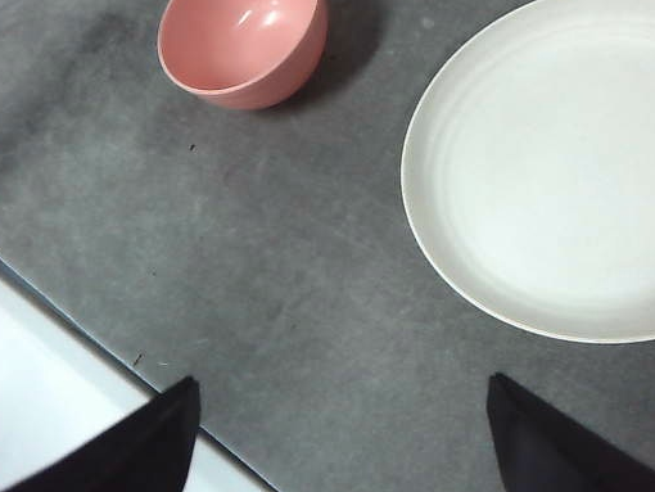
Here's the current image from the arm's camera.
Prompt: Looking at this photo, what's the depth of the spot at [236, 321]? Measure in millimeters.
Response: around 367 millimeters

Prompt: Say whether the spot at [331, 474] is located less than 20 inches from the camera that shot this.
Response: yes

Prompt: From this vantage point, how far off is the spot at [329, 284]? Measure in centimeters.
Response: around 35.2 centimeters

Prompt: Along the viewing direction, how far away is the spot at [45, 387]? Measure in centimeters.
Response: around 40.5 centimeters

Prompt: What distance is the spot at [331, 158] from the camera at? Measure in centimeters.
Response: around 38.2 centimeters

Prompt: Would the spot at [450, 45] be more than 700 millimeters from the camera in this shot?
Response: no

